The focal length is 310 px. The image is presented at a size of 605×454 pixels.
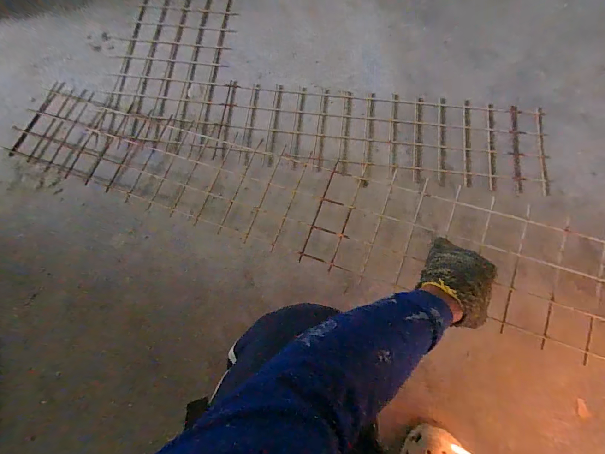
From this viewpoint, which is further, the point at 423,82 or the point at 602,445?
the point at 423,82

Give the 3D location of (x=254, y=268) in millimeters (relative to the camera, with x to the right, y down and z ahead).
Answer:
(-97, 84, 629)

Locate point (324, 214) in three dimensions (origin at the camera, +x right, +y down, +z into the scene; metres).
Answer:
(0.045, -0.024, 0.622)

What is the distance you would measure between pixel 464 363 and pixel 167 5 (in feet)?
3.53

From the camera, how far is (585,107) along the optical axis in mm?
720

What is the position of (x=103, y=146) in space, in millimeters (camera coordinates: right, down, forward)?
(-443, -179, 696)

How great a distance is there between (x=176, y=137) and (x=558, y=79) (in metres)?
0.92

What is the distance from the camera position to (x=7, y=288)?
0.62m

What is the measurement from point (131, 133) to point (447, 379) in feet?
2.70

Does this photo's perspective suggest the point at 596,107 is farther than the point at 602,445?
Yes

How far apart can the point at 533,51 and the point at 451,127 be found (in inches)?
11.59

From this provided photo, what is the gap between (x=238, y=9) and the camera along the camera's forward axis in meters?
0.82

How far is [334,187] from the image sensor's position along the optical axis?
0.67 meters

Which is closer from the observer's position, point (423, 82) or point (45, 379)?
point (45, 379)

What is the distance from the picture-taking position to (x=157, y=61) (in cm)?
77.2

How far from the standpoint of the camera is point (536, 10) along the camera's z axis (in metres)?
0.81

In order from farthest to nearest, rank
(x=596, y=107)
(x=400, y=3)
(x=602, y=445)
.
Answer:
(x=400, y=3), (x=596, y=107), (x=602, y=445)

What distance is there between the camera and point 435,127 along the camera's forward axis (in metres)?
0.71

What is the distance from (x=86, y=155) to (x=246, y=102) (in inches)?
14.79

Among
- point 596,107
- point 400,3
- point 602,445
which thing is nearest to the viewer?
point 602,445

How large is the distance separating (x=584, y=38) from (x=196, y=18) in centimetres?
97.5

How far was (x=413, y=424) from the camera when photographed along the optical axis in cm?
54.9

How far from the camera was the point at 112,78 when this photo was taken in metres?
0.76
